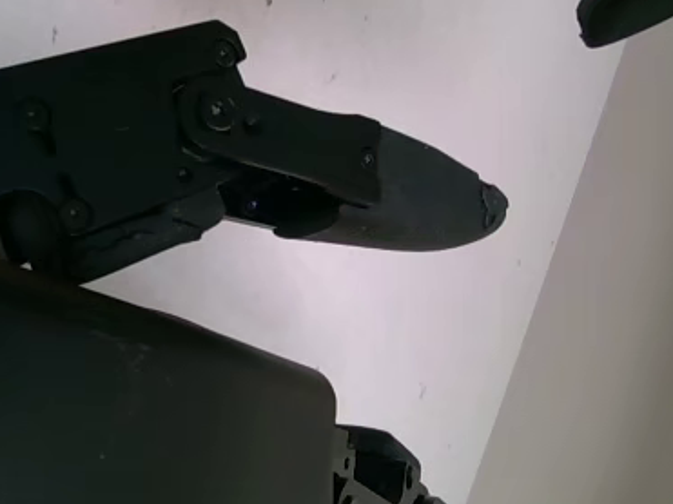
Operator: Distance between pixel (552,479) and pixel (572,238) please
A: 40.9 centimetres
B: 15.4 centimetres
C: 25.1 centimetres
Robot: C
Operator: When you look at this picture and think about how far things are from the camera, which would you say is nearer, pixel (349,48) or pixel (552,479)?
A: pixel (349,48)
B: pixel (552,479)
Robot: A
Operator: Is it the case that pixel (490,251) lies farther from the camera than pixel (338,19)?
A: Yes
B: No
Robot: A
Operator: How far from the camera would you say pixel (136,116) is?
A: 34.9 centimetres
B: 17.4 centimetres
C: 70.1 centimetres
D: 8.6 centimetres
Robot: D
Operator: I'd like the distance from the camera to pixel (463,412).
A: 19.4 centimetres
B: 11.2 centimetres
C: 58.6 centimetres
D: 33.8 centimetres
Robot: C
